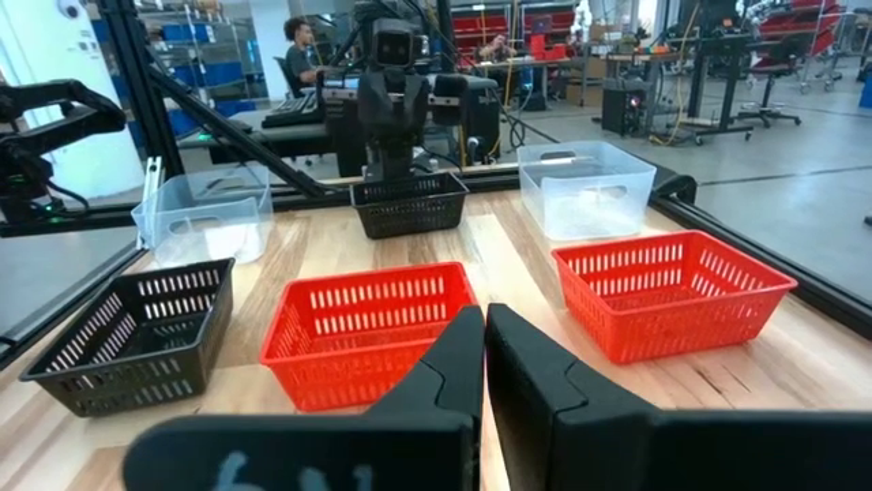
State whether the red basket at pixel (649,274) appears left or right of the gripper.

Right for the red basket at pixel (649,274).

